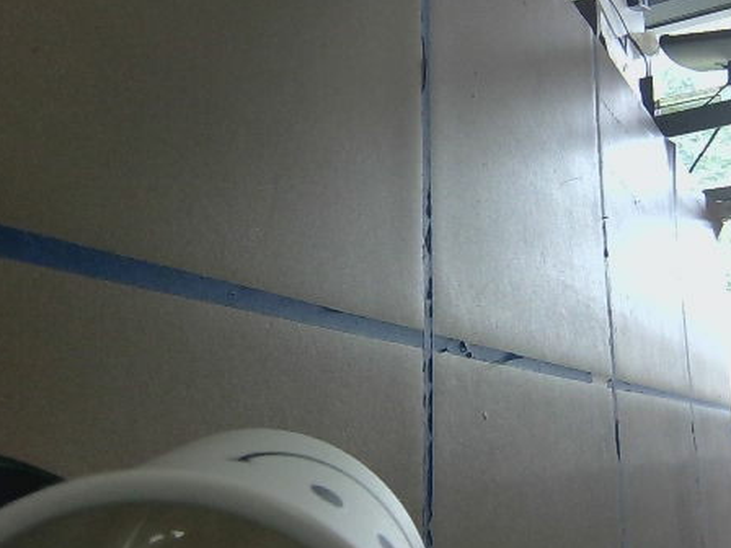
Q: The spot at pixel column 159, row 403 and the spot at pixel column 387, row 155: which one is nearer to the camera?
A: I'd say the spot at pixel column 159, row 403.
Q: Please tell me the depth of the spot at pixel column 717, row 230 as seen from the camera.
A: 142.0 centimeters or so.
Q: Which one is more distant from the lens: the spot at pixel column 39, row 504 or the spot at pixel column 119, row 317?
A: The spot at pixel column 119, row 317.
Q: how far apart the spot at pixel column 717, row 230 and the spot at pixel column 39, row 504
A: Looks like 149.1 centimeters.
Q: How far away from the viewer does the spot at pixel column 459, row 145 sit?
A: The depth is 50.8 centimeters.
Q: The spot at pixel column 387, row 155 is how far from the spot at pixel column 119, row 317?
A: About 20.7 centimeters, straight-line.
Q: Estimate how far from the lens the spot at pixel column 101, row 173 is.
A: 26.4 centimeters from the camera.
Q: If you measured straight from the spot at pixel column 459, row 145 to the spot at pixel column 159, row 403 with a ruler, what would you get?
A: Roughly 30.1 centimeters.
